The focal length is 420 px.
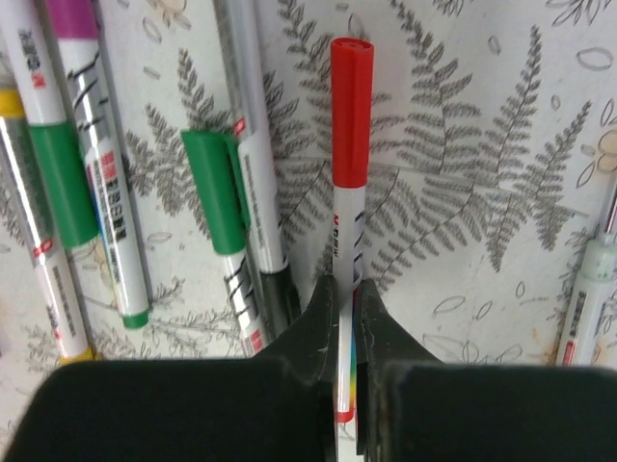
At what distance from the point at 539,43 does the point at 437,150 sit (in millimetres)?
41

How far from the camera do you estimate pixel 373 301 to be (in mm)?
113

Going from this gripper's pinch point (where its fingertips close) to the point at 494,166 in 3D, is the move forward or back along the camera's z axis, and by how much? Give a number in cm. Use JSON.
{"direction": "back", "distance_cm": 1.9}

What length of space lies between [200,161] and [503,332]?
12.5cm

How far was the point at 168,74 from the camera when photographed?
0.437 feet

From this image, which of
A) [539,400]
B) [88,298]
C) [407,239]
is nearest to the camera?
[539,400]

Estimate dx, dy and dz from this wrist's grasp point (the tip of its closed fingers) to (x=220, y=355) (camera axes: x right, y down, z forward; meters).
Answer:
(-0.051, 0.031, 0.027)

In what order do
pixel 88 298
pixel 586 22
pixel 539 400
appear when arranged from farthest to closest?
pixel 88 298
pixel 586 22
pixel 539 400

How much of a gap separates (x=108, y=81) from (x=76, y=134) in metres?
0.021

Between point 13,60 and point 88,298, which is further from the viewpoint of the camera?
point 88,298

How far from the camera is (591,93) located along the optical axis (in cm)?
11.6

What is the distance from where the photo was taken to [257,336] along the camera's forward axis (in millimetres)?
158

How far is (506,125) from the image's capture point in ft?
0.405

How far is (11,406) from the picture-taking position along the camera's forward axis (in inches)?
8.05

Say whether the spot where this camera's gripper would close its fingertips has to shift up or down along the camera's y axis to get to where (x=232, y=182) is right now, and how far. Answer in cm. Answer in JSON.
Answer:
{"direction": "up", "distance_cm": 3.6}

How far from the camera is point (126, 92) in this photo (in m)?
0.137

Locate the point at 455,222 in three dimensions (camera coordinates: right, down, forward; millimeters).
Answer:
(50, -3, 138)

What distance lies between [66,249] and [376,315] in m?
0.125

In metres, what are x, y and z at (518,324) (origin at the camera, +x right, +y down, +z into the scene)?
(0.080, 0.036, 0.150)

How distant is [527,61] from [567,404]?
115 millimetres

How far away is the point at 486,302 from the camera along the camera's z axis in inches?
5.85

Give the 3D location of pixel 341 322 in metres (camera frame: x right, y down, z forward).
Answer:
(0.008, 0.022, 0.098)

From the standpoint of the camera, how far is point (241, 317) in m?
0.155

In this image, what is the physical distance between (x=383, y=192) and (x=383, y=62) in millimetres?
40

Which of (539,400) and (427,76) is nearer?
(539,400)

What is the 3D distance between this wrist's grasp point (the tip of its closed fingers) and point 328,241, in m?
0.018

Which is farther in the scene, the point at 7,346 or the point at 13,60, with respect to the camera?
the point at 7,346
